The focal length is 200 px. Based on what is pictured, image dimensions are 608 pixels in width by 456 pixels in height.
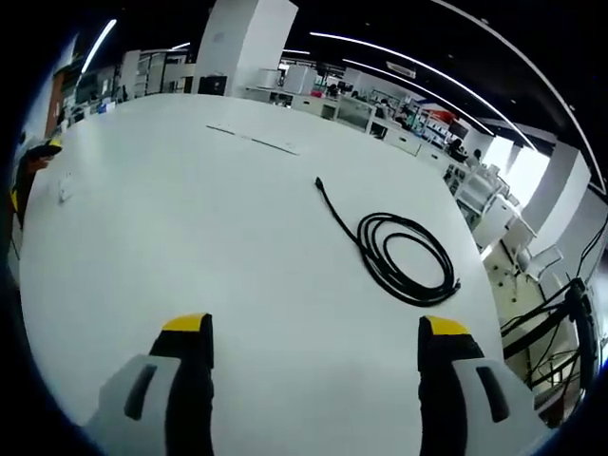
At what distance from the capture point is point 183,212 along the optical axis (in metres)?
0.196

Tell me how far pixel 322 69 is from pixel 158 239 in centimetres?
604.7

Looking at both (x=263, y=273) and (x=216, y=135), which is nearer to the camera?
(x=263, y=273)

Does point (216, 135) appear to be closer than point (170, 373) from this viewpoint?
No

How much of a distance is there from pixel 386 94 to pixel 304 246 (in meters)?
5.861

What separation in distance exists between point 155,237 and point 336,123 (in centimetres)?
92.3

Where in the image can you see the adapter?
[65, 188]

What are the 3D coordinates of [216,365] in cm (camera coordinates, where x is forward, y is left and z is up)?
(10.1, 6.6, -9.0)

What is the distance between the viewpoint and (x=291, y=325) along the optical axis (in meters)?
0.142

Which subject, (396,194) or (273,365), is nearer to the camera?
(273,365)

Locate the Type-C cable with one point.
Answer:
[404,256]

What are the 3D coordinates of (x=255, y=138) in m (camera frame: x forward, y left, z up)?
(0.423, 0.140, 0.221)

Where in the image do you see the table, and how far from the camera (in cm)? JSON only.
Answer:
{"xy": [190, 237], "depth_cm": 17.4}

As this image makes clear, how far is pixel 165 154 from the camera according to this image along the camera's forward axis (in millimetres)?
284

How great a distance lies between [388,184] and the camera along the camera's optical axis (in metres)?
0.418

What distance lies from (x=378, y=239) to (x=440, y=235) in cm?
16.2

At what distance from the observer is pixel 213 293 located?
142 millimetres

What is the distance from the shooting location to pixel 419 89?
13.116 feet

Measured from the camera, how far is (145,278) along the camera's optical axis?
125 mm

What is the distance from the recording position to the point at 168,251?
0.504ft
